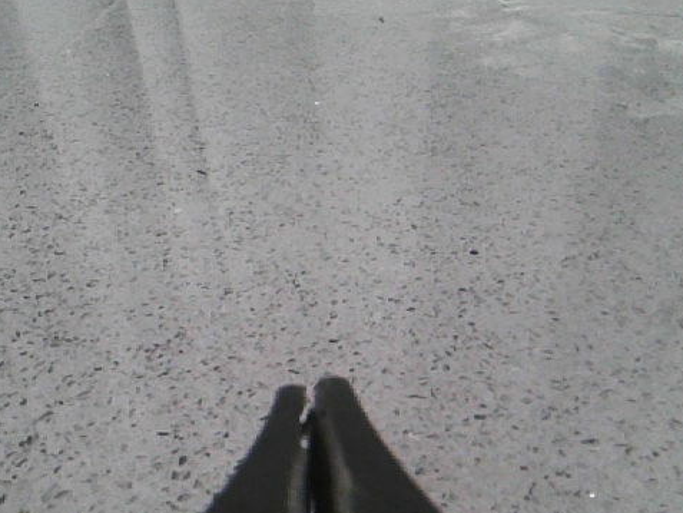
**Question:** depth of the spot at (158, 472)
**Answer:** Approx. 17.7 centimeters

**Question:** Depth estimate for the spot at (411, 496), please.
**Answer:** Approx. 8.0 centimeters

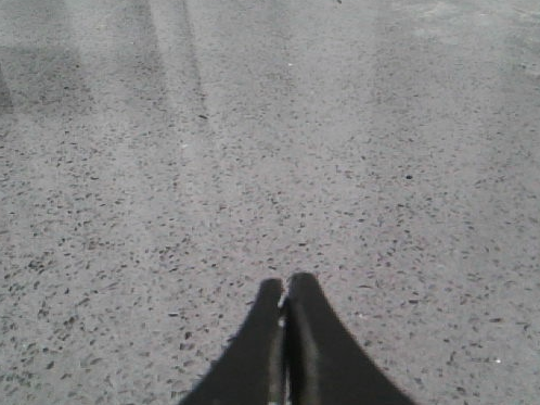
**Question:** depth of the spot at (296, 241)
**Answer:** Approx. 22.2 centimeters

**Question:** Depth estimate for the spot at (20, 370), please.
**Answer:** Approx. 17.6 centimeters

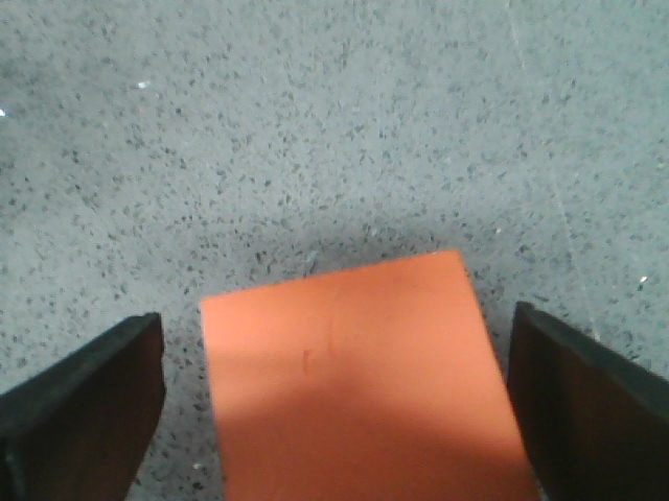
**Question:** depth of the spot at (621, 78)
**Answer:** Approx. 21.8 centimeters

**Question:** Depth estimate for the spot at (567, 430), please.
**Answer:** Approx. 8.6 centimeters

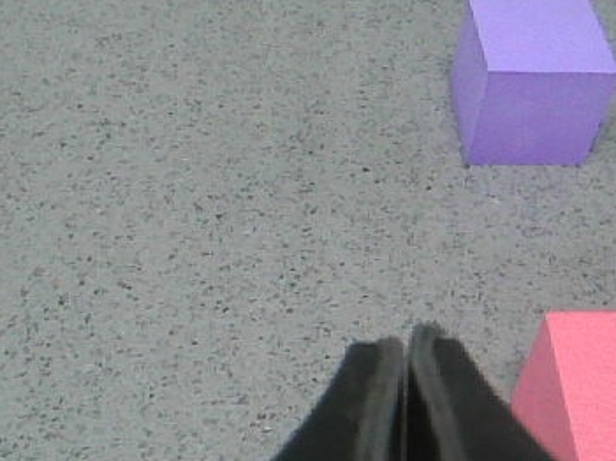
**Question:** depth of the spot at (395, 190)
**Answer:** Approx. 40.1 centimeters

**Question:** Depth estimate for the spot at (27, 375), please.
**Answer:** Approx. 33.7 centimeters

